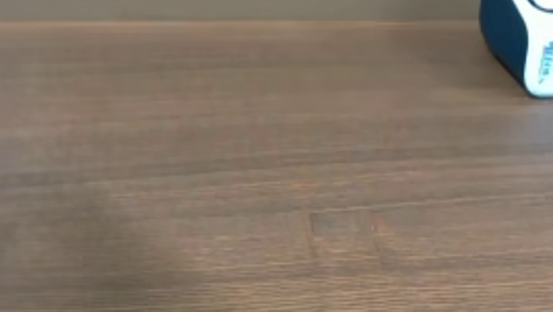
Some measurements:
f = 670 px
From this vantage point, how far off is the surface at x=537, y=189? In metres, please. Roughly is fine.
The surface at x=537, y=189 has a depth from the camera of 0.42 metres.
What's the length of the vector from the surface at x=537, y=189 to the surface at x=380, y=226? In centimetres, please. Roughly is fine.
A string stretched from the surface at x=537, y=189 to the surface at x=380, y=226 would measure 11 centimetres.
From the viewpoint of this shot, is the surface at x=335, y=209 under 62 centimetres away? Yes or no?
yes
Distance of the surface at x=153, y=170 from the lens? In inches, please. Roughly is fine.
Relative to the camera, the surface at x=153, y=170 sits at a depth of 17 inches.
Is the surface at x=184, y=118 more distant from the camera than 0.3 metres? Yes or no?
yes
